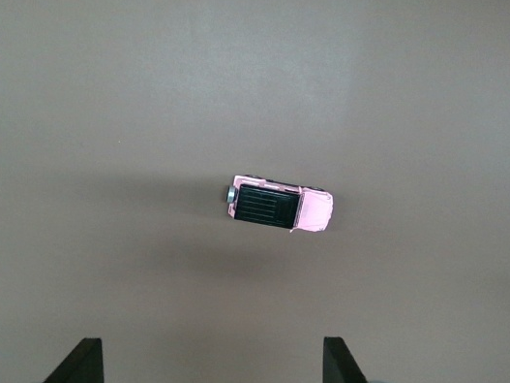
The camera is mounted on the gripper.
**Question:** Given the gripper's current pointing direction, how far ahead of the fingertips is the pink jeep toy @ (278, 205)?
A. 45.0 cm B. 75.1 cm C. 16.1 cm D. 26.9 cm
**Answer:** D.

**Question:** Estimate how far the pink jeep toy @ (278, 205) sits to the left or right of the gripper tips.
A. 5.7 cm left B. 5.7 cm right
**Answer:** B.

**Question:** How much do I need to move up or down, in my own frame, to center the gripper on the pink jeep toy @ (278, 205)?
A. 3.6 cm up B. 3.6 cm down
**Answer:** A.

